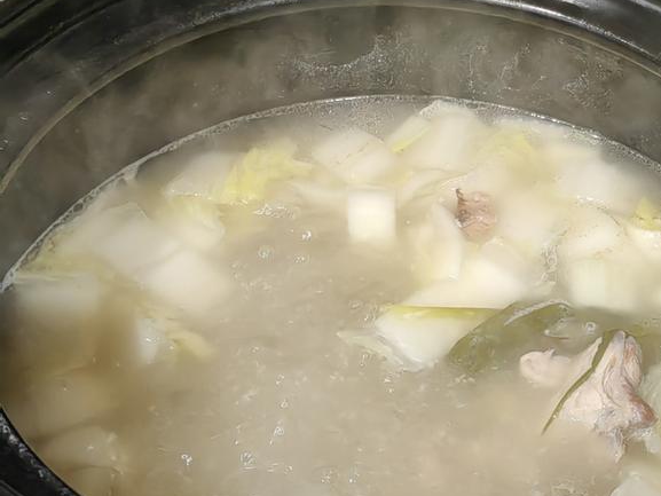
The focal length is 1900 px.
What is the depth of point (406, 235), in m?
0.76
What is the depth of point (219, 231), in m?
0.76
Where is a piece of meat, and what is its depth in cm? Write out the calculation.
Pixel: (596, 391)
Endpoints: (528, 352), (654, 419)
Apparent size = sqrt((654 - 528)^2 + (419 - 352)^2) = 143 px
Physical size: about 5.0 cm
Depth = focal length * physical size / apparent size = 1900 * 5.0 / 143 = 66.4 cm
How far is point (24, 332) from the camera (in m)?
0.69
